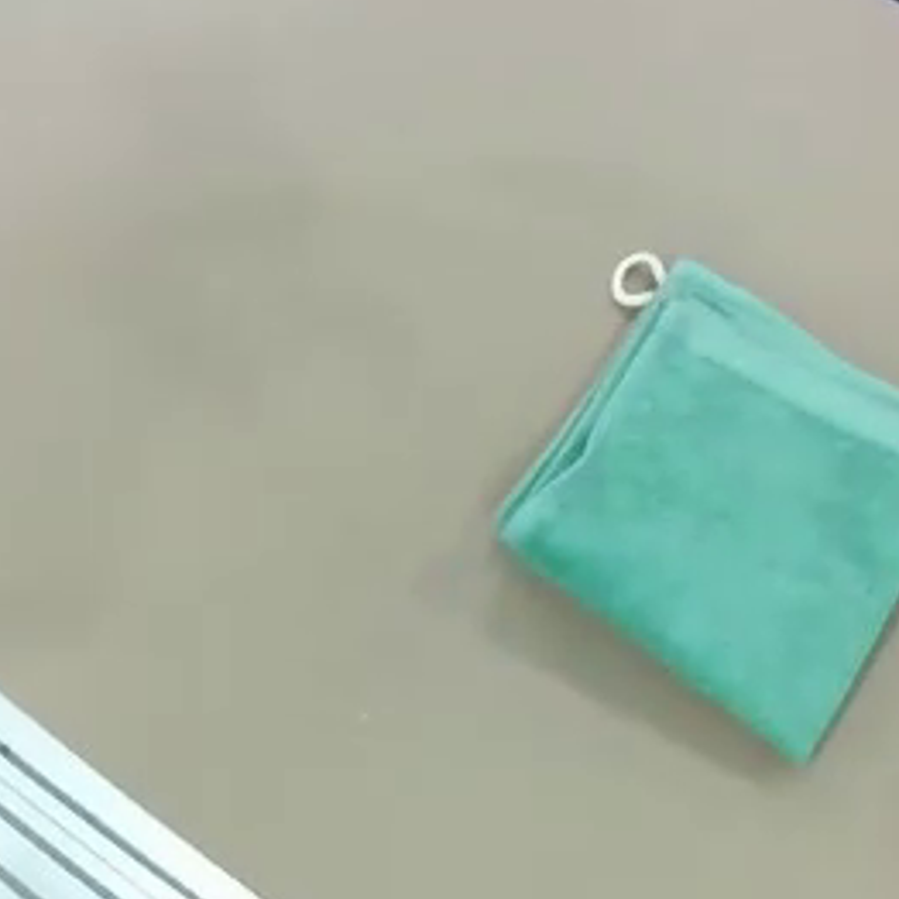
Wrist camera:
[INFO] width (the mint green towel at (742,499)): 16.9 cm.
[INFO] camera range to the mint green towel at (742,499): 55.5 cm.
